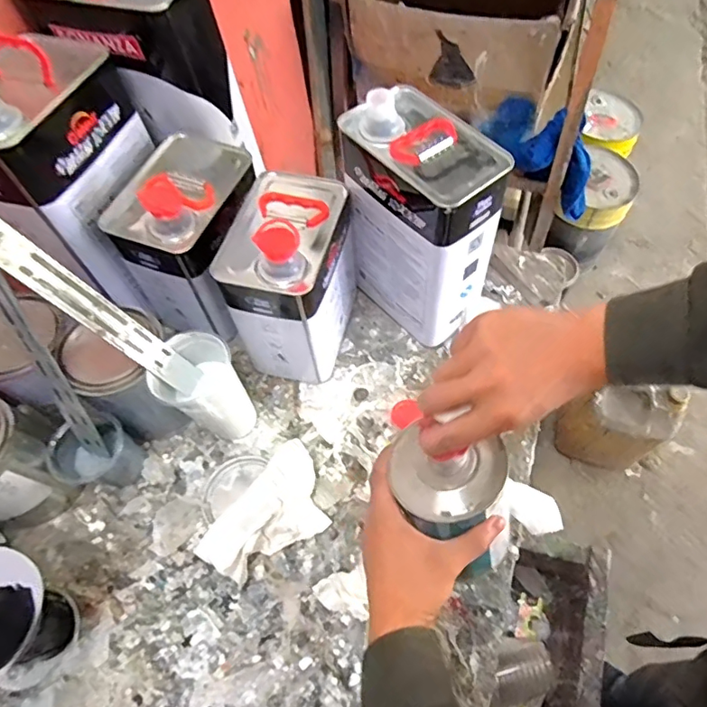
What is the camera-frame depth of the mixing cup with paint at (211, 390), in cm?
59.5
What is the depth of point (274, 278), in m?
0.569
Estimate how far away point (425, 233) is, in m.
0.579
